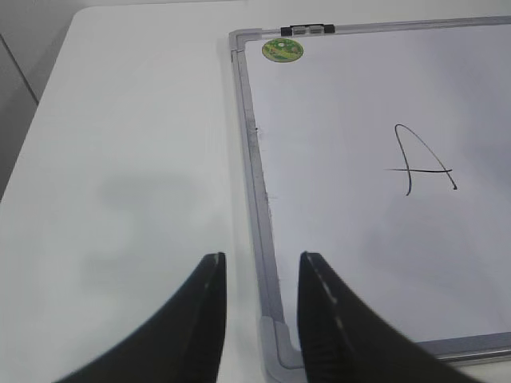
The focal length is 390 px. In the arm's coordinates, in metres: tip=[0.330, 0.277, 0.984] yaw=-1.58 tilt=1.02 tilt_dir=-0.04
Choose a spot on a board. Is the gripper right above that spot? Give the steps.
Board: pixel (335, 207)
Spot straight below the gripper: below the image
Offset right in the image ≈ 0.079 m
Offset up in the image ≈ 0.153 m
Image right, in the arm's axes = (cos(yaw), sin(yaw)) = (cos(-1.58), sin(-1.58)) = (-0.009, -1.000)
Image up, in the arm's axes = (-sin(yaw), cos(yaw)) = (1.000, -0.009)
Move = offset right × image right + offset up × image up = 0.079 × (-0.009, -1.000) + 0.153 × (1.000, -0.009) = (0.152, -0.080) m
New position = tip + move = (0.330, 0.277) + (0.152, -0.080) = (0.482, 0.197) m
Length of the move = √(0.152² + (-0.080)²) = 0.172 m
Lined up (within 0.02 m)? 0.172 ≥ 0.02, so no
